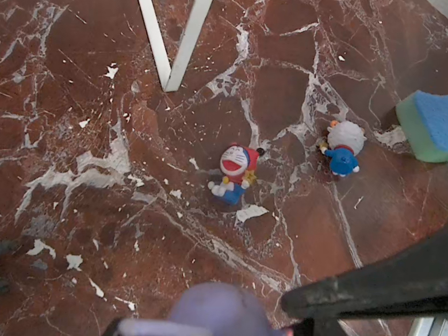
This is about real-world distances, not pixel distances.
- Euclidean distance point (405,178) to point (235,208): 18.0 cm
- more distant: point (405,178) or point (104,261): point (405,178)
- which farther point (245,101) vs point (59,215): point (245,101)
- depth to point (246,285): 29.5 cm
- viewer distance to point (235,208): 31.3 cm
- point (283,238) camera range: 31.7 cm
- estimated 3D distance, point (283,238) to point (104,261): 13.7 cm
